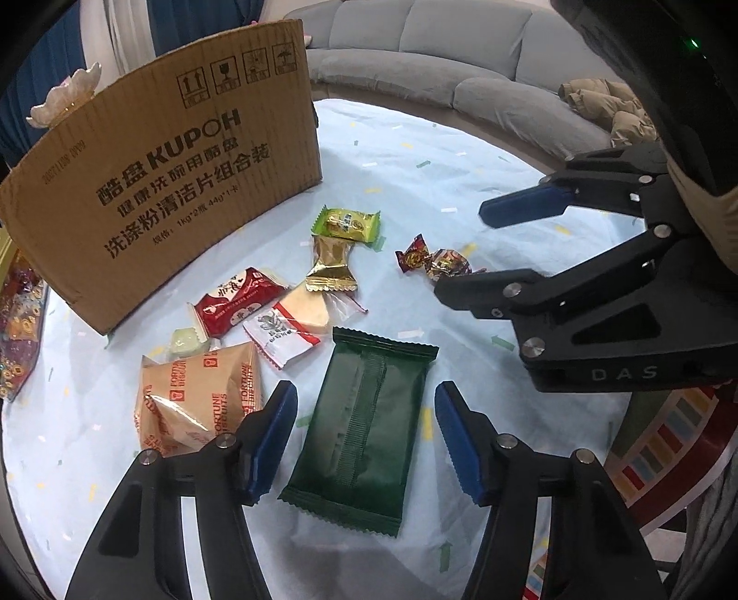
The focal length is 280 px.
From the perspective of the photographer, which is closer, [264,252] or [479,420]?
[479,420]

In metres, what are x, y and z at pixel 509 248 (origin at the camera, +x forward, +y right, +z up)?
(0.186, 0.106, 0.048)

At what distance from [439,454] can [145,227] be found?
0.713 feet

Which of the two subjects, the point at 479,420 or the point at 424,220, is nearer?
the point at 479,420

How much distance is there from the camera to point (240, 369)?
0.411ft

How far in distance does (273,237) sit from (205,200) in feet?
0.19

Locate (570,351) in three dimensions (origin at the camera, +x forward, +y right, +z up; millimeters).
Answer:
(61, 54, -10)

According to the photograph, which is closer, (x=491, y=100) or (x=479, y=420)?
(x=479, y=420)

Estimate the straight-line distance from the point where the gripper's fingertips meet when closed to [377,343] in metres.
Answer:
0.02

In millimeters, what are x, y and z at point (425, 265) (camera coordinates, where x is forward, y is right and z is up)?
(170, 37, 29)

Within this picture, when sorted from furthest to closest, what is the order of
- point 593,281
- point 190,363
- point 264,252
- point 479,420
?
1. point 264,252
2. point 190,363
3. point 479,420
4. point 593,281

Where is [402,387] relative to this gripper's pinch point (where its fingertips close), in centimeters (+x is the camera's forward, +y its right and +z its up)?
(-0.1, 1.7, 0.0)

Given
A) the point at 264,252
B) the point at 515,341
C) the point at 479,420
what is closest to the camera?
the point at 479,420

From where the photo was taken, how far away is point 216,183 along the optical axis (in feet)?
0.53

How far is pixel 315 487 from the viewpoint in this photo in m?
0.11

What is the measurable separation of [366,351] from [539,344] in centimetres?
8.5

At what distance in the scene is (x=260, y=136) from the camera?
0.527 ft

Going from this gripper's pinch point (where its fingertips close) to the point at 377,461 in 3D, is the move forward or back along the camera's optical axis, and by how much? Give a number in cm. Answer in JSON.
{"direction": "back", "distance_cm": 1.8}

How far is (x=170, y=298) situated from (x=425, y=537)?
0.706ft

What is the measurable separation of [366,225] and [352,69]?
42.99 inches

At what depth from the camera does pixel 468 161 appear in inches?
10.03

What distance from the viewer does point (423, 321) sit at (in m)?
0.16

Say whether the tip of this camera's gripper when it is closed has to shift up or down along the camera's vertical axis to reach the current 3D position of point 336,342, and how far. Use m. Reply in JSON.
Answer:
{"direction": "up", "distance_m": 0.020}

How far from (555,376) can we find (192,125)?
21.5 cm

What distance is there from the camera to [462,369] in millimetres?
139

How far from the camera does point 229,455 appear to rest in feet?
0.23

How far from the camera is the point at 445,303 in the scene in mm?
132
